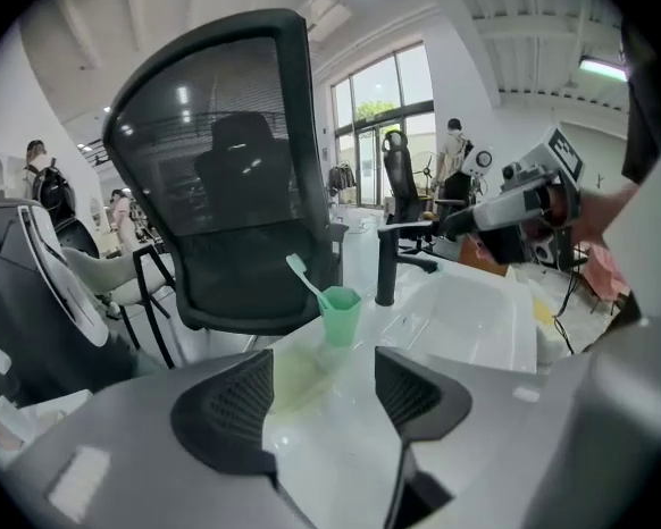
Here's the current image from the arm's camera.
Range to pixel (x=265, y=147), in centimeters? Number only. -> 21.7
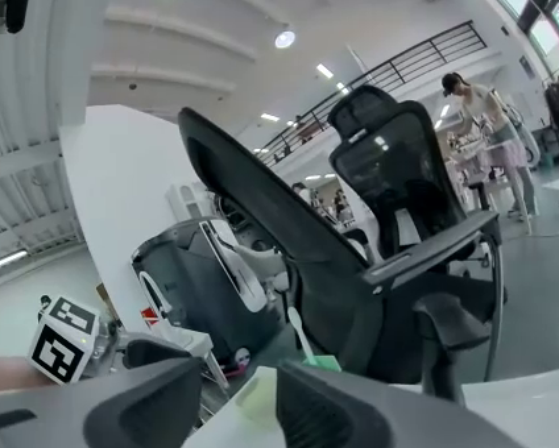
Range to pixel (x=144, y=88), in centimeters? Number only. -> 432.4
